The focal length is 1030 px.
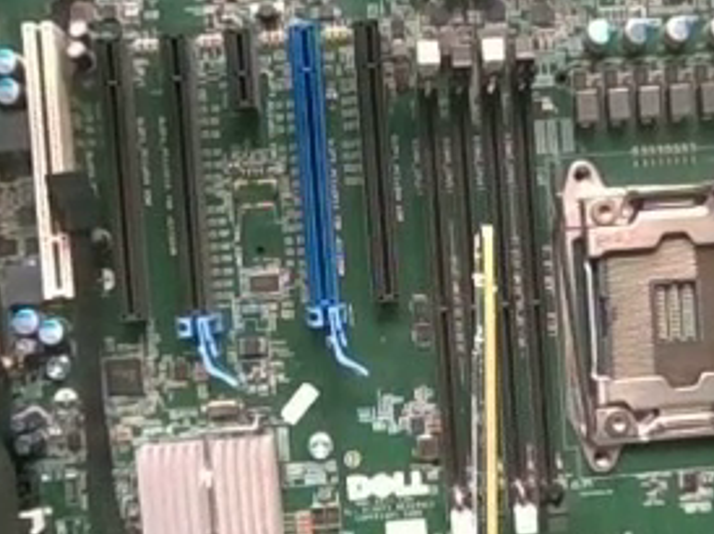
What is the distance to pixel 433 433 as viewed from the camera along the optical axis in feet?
1.109

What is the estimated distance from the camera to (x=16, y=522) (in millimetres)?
312

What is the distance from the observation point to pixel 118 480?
1.109ft

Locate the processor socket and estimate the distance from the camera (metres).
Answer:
(671, 313), 0.334 metres

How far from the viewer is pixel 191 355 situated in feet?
1.112

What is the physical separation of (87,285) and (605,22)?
0.618 feet

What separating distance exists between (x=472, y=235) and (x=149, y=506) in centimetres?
13.6

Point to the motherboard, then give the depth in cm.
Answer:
[277, 196], 33.9 cm

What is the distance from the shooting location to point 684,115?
0.333 meters

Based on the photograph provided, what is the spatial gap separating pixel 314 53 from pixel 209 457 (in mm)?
133

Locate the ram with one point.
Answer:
(488, 459)

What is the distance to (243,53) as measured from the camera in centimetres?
33.2

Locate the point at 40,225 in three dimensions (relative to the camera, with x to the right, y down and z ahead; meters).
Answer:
(-0.097, -0.013, 0.324)

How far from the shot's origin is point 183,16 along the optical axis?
340mm

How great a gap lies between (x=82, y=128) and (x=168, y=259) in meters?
0.050

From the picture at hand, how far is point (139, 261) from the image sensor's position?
0.334 meters

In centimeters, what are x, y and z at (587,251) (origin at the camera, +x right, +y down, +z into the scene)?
(7.6, -0.5, 33.3)
